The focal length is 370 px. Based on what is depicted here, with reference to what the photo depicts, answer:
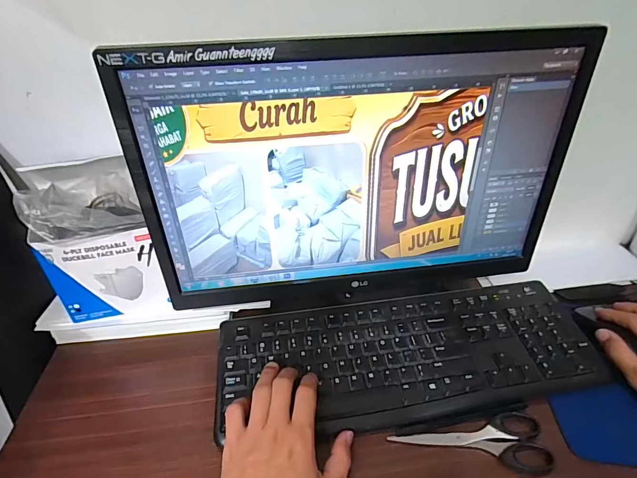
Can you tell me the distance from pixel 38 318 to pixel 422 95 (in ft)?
1.69

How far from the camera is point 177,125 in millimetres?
323

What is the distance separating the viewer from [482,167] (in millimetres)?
384

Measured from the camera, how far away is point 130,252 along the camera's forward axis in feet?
1.35

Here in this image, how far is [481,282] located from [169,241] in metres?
0.45

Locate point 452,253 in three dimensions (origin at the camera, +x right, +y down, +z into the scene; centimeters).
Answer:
(16.0, 1.7, 43.9)

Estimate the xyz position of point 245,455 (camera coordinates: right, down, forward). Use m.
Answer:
(-0.062, 0.186, 0.316)

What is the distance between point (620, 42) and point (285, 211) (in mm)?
572

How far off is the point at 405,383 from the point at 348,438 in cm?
8.6

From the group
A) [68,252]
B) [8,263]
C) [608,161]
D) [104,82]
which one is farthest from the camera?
[608,161]

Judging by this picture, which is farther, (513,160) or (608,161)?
(608,161)

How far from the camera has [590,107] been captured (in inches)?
24.18

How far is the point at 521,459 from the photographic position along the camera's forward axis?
1.160 feet

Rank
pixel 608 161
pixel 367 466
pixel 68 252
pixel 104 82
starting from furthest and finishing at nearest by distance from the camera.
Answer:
pixel 608 161
pixel 68 252
pixel 367 466
pixel 104 82

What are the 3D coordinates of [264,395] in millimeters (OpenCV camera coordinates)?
(-50, 148, 346)

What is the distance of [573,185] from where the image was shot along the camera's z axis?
675 mm

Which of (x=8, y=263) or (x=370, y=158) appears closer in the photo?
(x=370, y=158)

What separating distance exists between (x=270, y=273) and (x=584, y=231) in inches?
23.66

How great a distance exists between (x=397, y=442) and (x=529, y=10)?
0.71 m

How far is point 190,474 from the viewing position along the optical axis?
1.177ft

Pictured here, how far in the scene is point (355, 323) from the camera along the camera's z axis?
460 millimetres

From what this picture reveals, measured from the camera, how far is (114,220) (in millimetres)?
375

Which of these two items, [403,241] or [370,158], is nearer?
[370,158]
